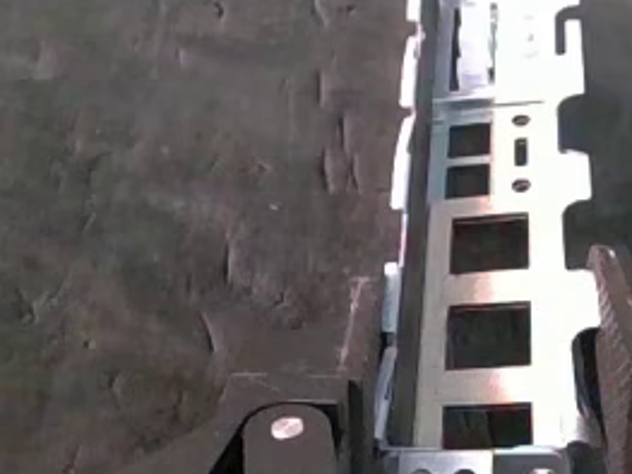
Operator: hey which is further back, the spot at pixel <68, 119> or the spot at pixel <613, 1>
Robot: the spot at pixel <613, 1>
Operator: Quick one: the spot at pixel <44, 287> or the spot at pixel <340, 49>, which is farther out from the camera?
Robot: the spot at pixel <340, 49>
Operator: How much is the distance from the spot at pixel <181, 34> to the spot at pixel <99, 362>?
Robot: approximately 7.0 centimeters
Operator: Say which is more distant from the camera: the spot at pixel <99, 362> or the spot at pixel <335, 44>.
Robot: the spot at pixel <335, 44>
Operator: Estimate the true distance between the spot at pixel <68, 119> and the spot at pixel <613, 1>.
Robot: approximately 14.8 centimeters
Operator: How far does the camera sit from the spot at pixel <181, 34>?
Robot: approximately 20.0 centimeters
